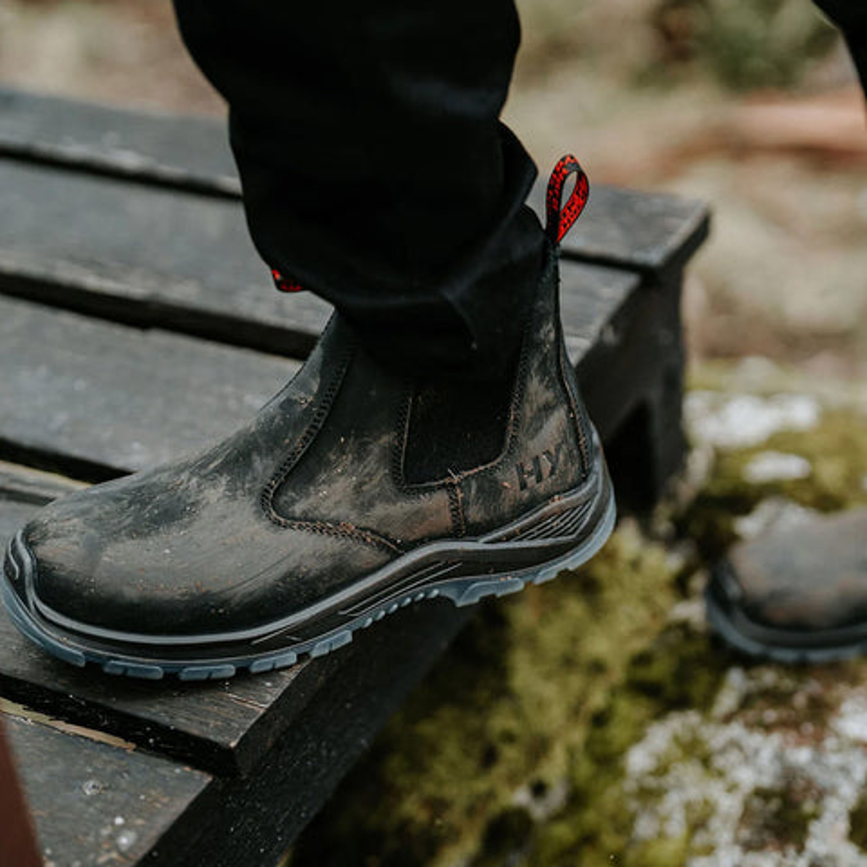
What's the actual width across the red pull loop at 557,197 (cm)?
roughly 1.9 cm

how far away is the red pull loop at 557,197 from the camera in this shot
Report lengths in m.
Somewhere near 0.865 m.

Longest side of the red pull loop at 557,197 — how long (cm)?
close to 4.3 cm

